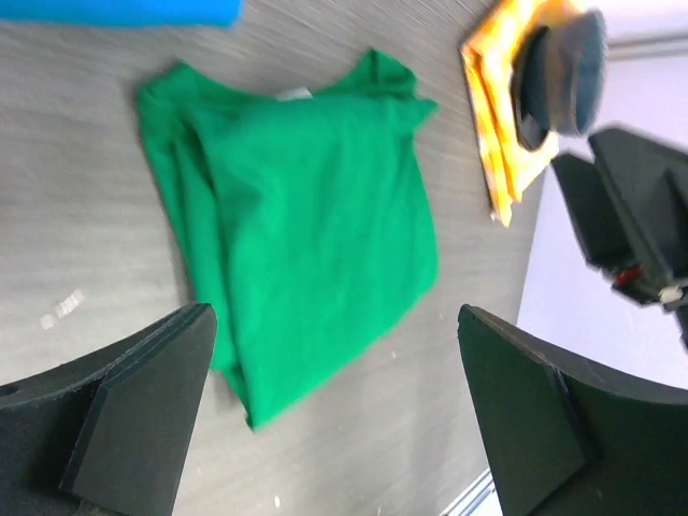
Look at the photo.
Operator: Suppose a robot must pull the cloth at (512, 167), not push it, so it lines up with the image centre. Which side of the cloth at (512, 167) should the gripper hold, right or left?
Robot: Left.
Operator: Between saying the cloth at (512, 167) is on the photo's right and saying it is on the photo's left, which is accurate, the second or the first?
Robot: The first.
